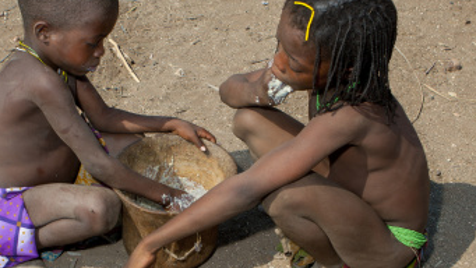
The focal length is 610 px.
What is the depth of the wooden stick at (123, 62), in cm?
377.5
